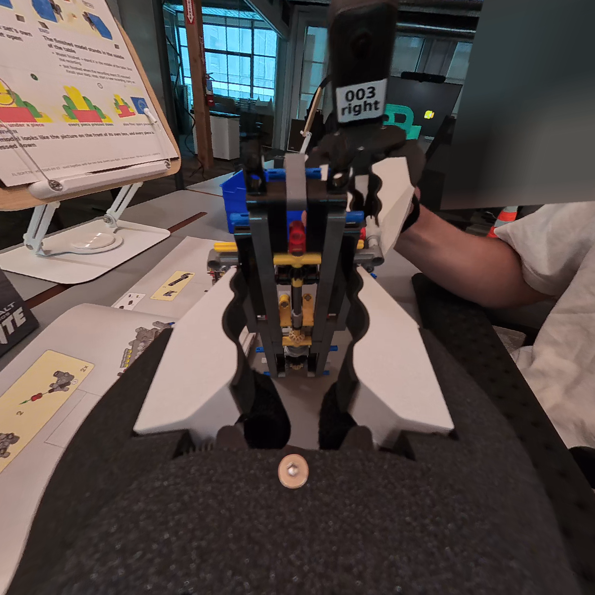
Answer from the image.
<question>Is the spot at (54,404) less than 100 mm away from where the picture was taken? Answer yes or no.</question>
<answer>no</answer>
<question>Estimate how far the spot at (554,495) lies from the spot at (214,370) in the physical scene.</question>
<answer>I'd say 281 mm.</answer>
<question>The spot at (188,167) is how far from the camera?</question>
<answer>Estimated at 3970 mm.</answer>
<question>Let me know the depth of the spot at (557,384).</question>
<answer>It's about 286 mm away.</answer>
